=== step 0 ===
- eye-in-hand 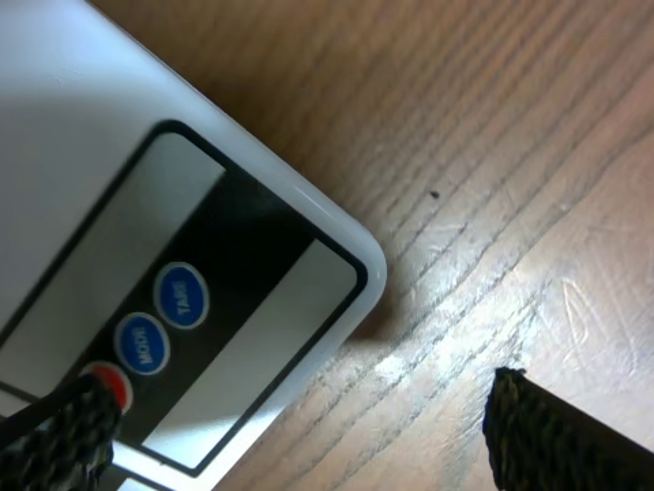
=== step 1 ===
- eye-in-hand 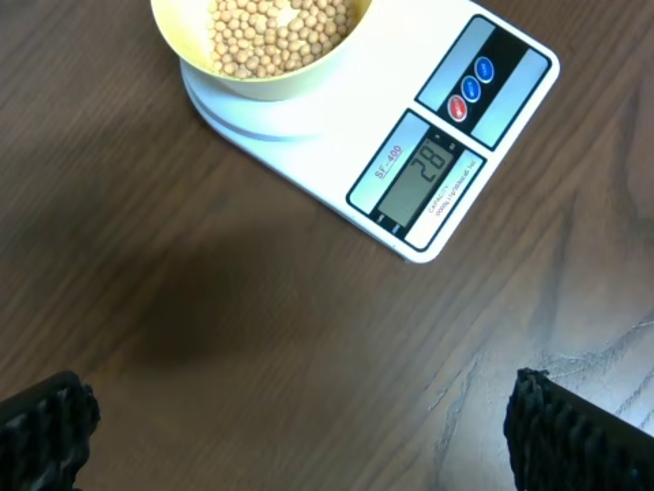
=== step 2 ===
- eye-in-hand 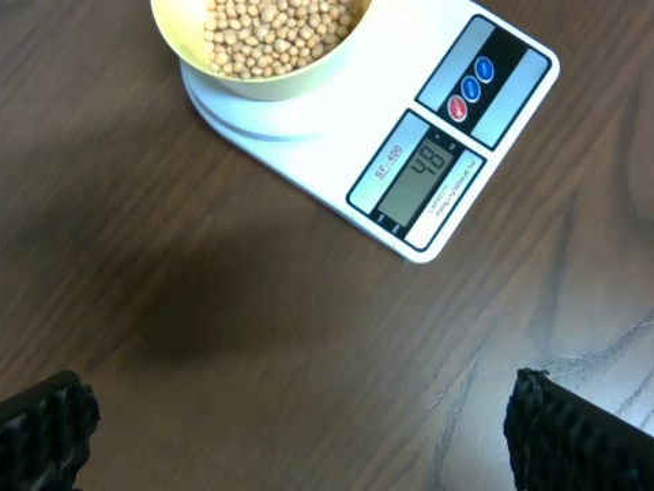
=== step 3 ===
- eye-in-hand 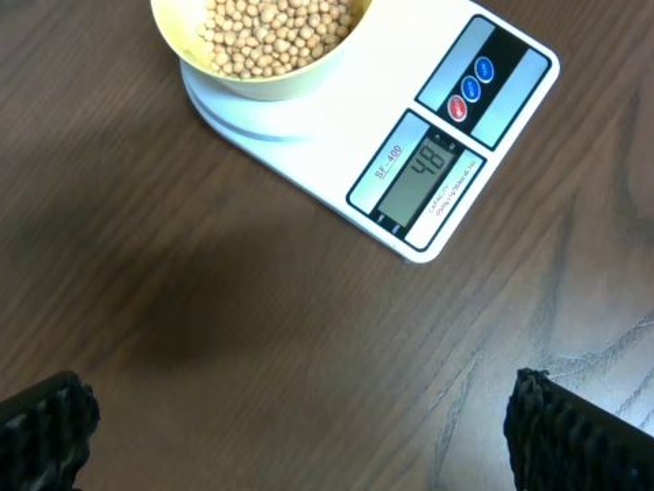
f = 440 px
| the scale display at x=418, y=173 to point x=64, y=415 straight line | 0.217 meters |
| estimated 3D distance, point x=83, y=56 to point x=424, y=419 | 0.340 meters |
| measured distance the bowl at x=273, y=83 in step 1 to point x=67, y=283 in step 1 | 0.193 meters |
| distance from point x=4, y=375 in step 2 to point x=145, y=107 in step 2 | 0.203 meters |
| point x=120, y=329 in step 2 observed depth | 0.276 meters |
